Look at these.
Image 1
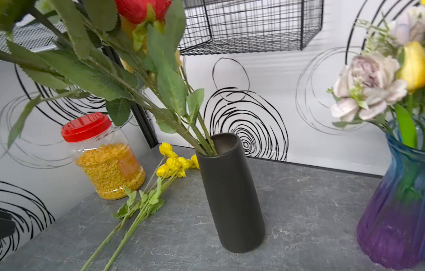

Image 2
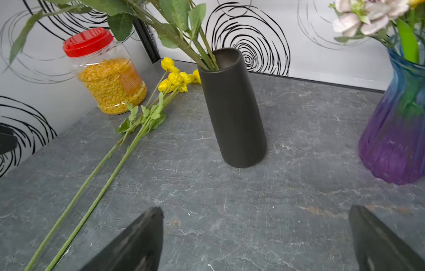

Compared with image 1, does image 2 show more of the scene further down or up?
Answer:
down
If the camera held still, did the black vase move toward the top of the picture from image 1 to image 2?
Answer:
yes
